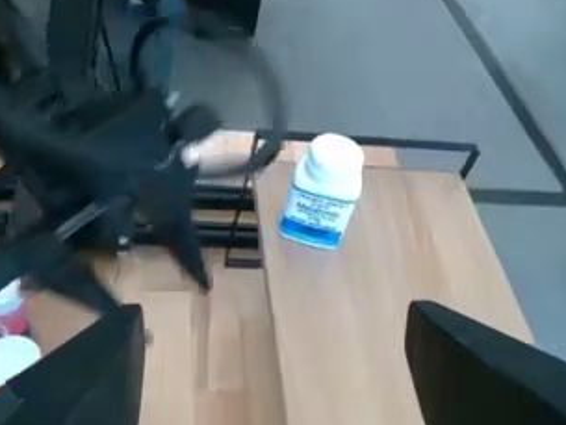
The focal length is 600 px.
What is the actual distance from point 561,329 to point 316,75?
108.5 cm

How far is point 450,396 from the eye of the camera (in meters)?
0.093

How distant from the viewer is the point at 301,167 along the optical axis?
439 millimetres

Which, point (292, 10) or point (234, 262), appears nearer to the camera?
point (234, 262)

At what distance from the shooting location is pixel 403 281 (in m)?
0.465

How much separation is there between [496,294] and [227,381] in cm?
24.1

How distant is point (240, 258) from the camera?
24.96 inches

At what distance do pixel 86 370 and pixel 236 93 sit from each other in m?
1.889

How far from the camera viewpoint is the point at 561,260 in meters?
1.681

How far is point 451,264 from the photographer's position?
487 millimetres

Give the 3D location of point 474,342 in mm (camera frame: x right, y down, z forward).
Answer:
(27, 19, 88)

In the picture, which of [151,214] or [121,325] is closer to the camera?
[121,325]

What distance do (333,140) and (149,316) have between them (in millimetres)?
258

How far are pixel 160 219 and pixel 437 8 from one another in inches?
97.66

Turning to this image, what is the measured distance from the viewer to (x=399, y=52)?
7.402ft

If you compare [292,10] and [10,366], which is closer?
[10,366]

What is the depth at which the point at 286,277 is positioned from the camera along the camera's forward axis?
447 millimetres

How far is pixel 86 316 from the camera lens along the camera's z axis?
55.2 cm

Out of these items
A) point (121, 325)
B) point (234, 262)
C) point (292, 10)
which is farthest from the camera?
point (292, 10)

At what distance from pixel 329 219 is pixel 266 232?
0.176ft

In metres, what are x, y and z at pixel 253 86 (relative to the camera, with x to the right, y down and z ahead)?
(-0.103, -0.410, 1.955)

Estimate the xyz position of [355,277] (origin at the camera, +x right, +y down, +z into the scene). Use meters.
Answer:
(0.053, 0.049, 0.459)

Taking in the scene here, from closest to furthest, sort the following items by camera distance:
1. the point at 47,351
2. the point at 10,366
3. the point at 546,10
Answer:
the point at 10,366
the point at 47,351
the point at 546,10
